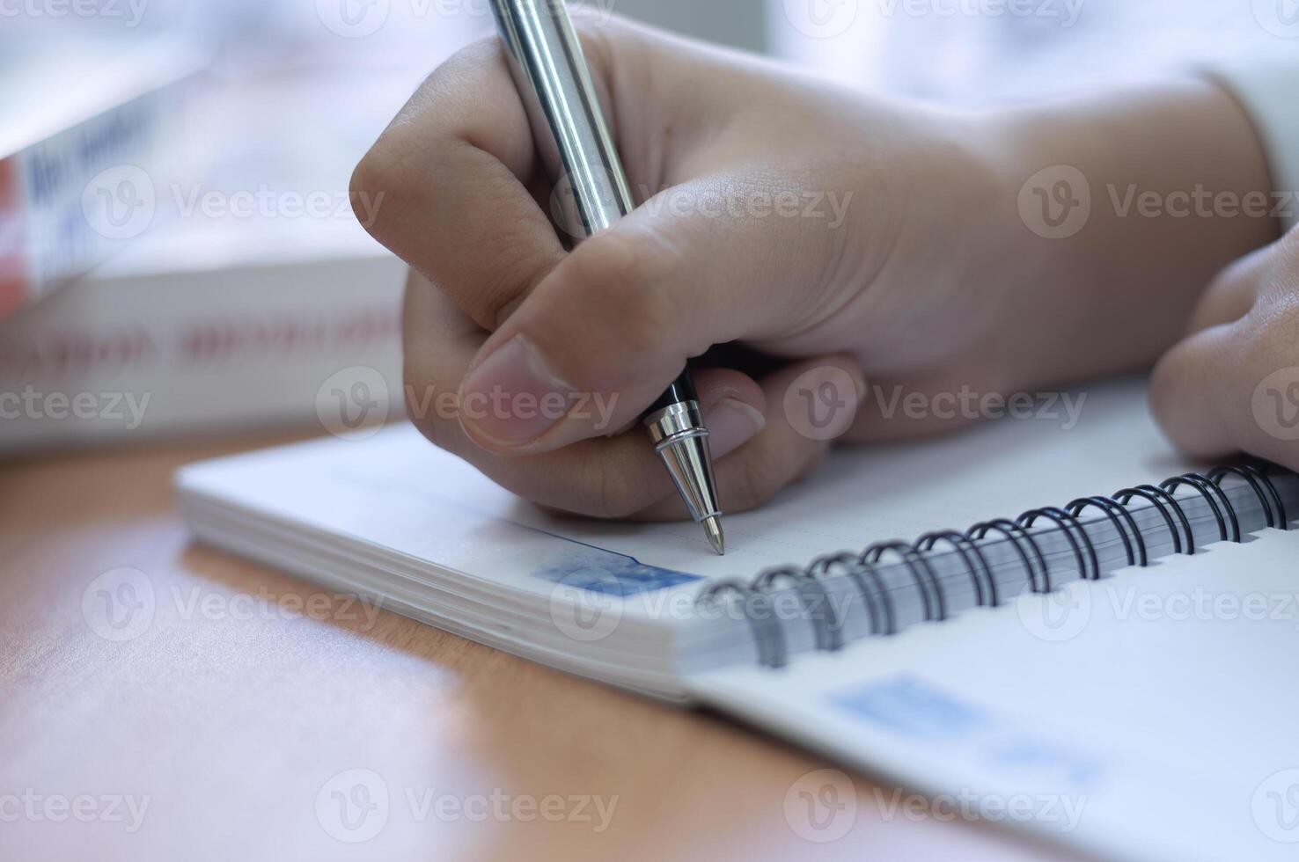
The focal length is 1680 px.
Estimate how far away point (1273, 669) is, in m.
0.214
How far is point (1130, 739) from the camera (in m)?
0.199
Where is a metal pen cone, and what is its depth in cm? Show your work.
Position in the image: (693, 474)
Edges: (679, 436), (707, 518)
Span in pixels = √((707 - 679)² + (518 - 436)²) = 87 px
True span ≈ 1.3 cm
Distance from the camera = focal length × true span / span in pixels = 1680 × 1.3 / 87 = 25.1 cm
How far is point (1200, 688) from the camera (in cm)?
20.9
